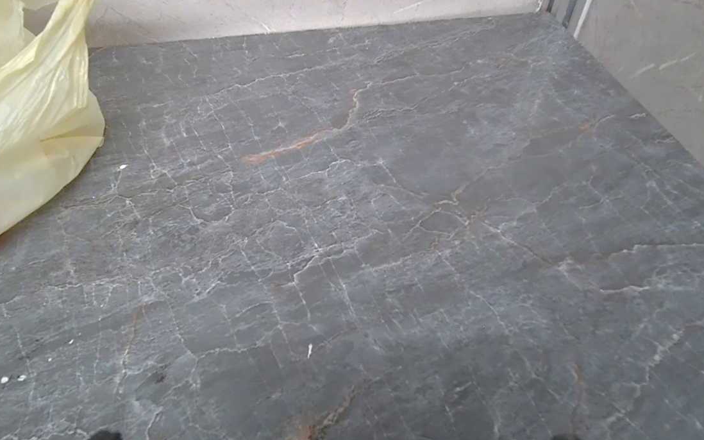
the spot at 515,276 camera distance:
229mm
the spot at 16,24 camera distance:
218mm
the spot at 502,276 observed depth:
229mm
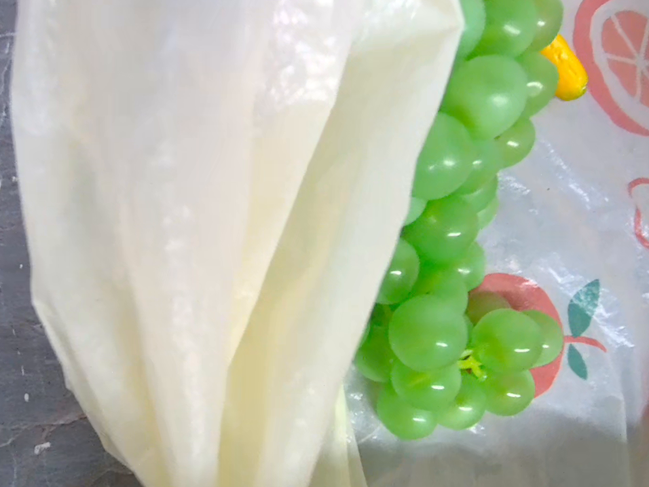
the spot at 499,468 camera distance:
172mm
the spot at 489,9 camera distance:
141mm
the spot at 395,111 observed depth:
75mm
